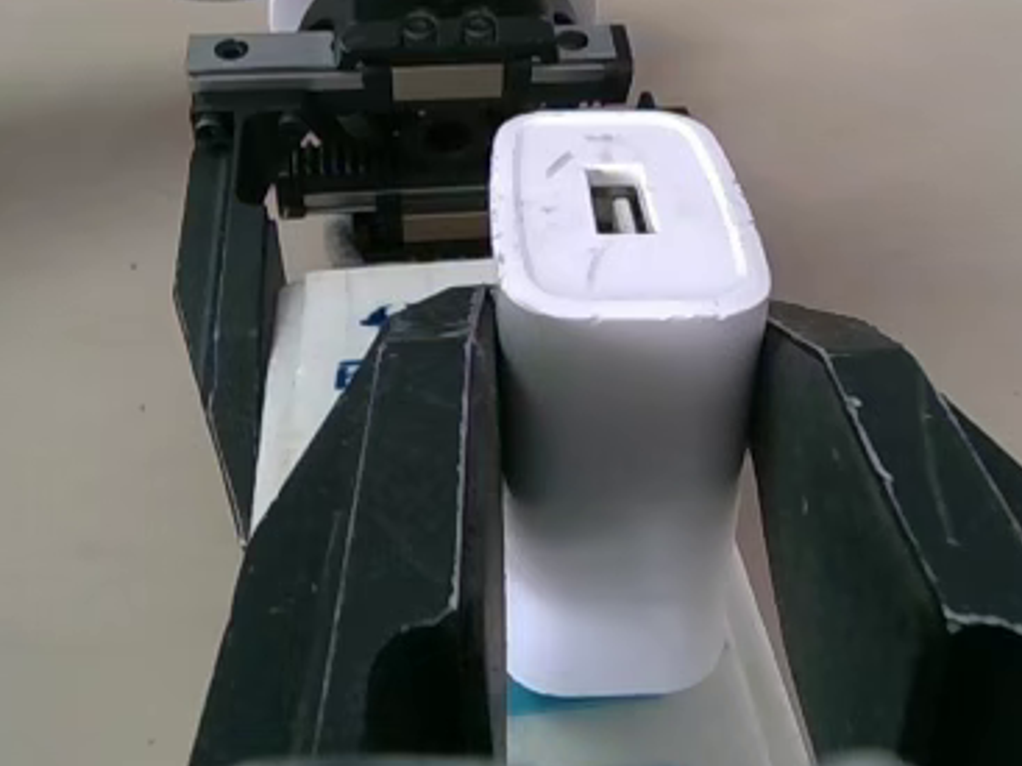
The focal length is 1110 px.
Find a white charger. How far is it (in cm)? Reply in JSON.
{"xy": [622, 232], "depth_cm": 9.6}
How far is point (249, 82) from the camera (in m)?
0.18
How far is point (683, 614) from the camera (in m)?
0.10
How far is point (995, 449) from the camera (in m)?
0.07
